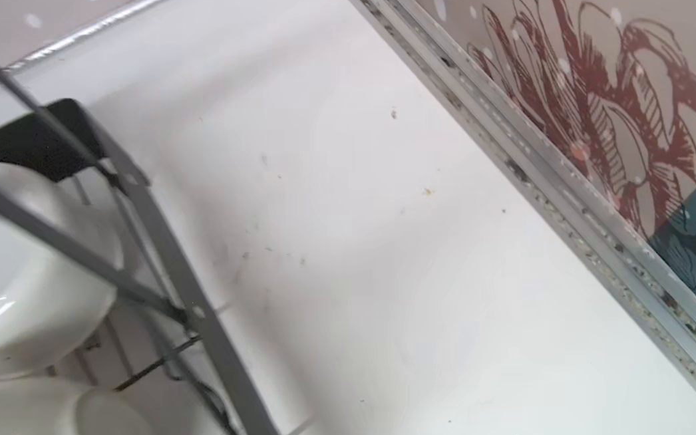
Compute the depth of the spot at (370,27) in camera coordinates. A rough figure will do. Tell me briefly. In this image, the depth of the spot at (370,27) is roughly 0.41 meters.
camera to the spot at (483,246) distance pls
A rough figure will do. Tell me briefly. From where the picture was taken, the spot at (483,246) is about 0.30 meters away.
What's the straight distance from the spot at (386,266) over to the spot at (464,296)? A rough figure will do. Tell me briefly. The estimated distance from the spot at (464,296) to the spot at (386,266) is 0.06 meters.
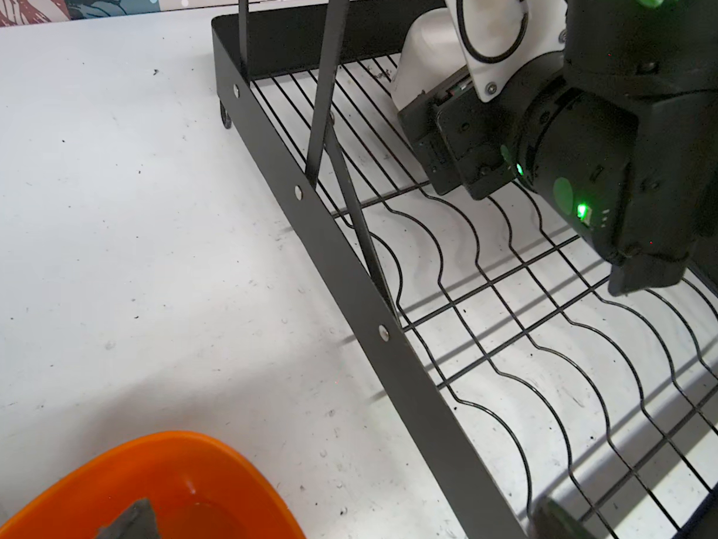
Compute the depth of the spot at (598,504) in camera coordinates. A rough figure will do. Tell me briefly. In this image, the depth of the spot at (598,504) is roughly 0.23 meters.
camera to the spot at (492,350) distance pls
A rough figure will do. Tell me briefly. From where the picture was taken, the spot at (492,350) is about 0.25 meters away.
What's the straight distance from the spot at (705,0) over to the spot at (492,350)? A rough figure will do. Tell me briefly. The estimated distance from the spot at (492,350) to the spot at (705,0) is 0.18 meters.
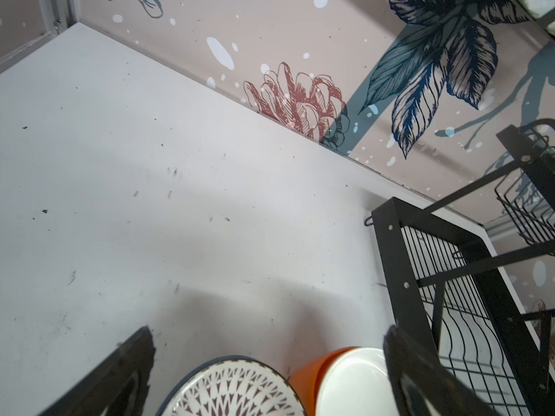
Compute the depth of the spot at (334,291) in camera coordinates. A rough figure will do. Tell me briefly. In this image, the depth of the spot at (334,291) is roughly 0.37 meters.
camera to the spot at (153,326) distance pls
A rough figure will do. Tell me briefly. From where the picture was taken, the spot at (153,326) is about 0.24 meters away.
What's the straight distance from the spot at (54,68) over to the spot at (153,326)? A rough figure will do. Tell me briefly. The estimated distance from the spot at (153,326) to the spot at (54,68) is 0.37 meters.
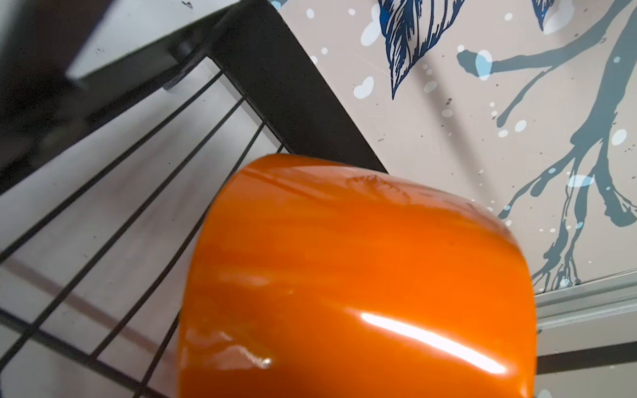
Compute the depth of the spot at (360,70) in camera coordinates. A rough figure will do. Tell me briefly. In this image, the depth of the spot at (360,70) is roughly 0.37 meters.
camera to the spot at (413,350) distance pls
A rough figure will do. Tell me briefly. From where the picture was taken, the spot at (413,350) is about 0.06 meters away.
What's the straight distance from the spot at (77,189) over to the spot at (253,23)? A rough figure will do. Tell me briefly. The estimated distance from the spot at (253,23) to the spot at (77,189) is 0.11 meters.
